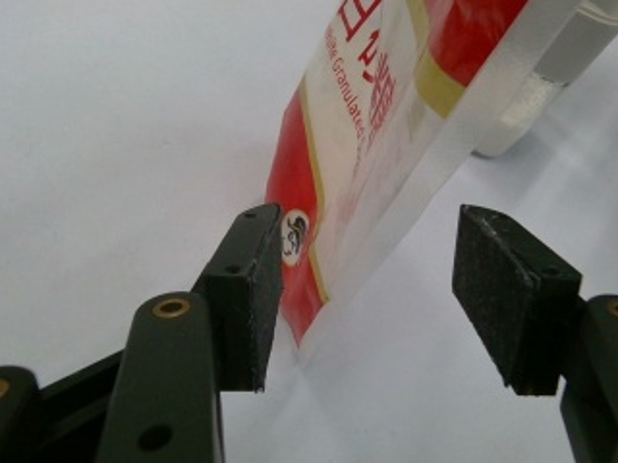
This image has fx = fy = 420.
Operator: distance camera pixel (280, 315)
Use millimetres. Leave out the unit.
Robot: 188
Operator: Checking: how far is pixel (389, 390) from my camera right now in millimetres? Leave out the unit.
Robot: 181
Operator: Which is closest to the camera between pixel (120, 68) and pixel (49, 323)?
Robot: pixel (49, 323)
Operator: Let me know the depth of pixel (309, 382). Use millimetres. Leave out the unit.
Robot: 175
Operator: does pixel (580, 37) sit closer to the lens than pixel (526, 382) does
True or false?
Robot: False.
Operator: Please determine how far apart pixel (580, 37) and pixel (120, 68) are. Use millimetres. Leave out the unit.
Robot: 245
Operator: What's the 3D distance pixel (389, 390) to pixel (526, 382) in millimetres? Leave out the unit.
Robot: 111
